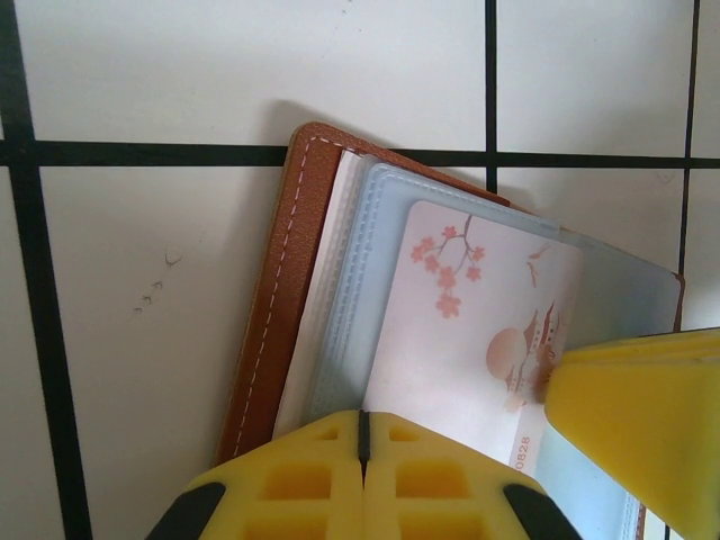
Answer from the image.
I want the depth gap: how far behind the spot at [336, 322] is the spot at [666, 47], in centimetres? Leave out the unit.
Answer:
6.0
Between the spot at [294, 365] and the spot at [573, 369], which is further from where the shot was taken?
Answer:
spot at [573, 369]
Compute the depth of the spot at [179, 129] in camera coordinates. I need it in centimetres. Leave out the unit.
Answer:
7.9
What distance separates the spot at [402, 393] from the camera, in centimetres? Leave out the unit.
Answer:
9.6
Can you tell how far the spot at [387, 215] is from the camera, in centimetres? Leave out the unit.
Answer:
8.9
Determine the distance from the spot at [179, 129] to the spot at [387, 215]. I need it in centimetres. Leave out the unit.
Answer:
4.2
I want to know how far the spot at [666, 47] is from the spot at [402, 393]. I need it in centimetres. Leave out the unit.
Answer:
14.9
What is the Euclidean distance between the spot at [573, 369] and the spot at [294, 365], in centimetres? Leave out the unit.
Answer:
6.8
